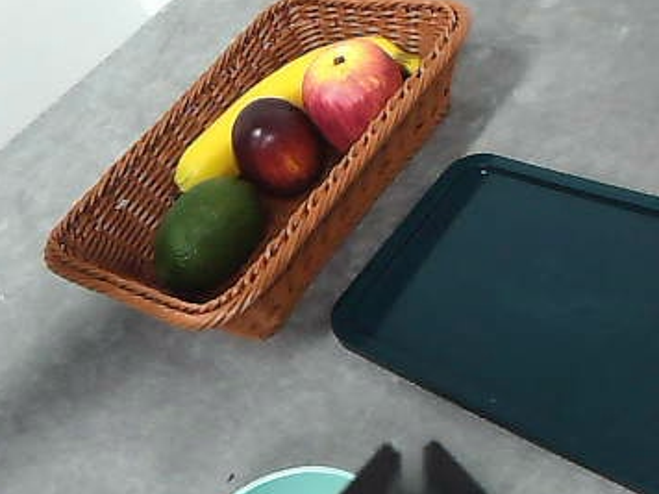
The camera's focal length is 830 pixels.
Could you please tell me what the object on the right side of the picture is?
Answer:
A dark green tray
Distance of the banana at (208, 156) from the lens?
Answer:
The banana at (208, 156) sits 59.1 centimeters from the camera.
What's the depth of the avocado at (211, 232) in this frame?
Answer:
The distance between the lens and the avocado at (211, 232) is 52.5 centimeters.
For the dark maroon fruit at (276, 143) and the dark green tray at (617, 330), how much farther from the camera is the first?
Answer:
The dark maroon fruit at (276, 143) sits deeper in the scene than the dark green tray at (617, 330), by 13.3 centimeters.
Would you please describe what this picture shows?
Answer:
A wicker basket of fruit sits on a grey surface beside a dark, flat tray, with part of a light teal round item and the dark gripper tips at the bottom edge.
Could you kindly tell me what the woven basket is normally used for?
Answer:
It is normally used for holding or storing things such as fruit or bread.
